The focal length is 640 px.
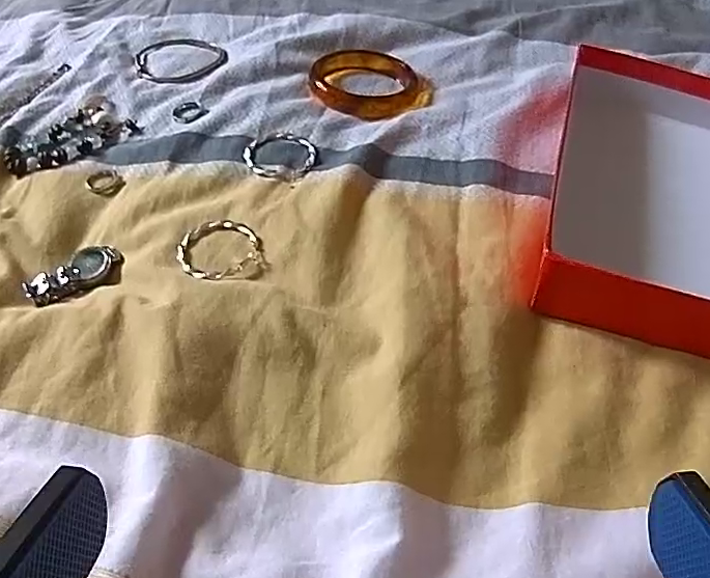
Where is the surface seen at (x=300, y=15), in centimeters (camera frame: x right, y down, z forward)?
(-4.6, -22.1, 48.4)

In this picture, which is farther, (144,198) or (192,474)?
(144,198)

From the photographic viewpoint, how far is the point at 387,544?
0.650 feet

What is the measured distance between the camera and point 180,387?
241 mm

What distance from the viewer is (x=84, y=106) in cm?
40.0

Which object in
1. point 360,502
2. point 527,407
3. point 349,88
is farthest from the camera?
point 349,88

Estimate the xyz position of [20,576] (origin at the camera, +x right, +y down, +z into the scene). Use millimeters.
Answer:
(-49, 41, 77)

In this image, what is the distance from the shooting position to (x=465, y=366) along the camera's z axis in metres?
0.26

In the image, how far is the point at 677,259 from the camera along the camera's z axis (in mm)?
306

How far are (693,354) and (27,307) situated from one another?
314 mm

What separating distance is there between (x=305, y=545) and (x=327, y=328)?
0.307ft

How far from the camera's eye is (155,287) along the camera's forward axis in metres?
0.28

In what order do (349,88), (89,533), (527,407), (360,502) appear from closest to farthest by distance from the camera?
(89,533), (360,502), (527,407), (349,88)

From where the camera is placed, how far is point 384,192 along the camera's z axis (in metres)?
0.33

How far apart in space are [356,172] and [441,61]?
0.16 m

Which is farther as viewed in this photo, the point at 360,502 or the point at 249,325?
the point at 249,325

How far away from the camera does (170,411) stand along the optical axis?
0.766 feet

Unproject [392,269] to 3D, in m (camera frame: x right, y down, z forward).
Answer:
(0.017, -0.009, 0.293)

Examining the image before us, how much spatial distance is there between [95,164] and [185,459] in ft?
0.71

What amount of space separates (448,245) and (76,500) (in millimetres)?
234

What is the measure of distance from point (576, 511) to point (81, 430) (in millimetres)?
189

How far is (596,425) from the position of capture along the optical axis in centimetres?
23.9

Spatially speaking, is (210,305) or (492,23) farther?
(492,23)
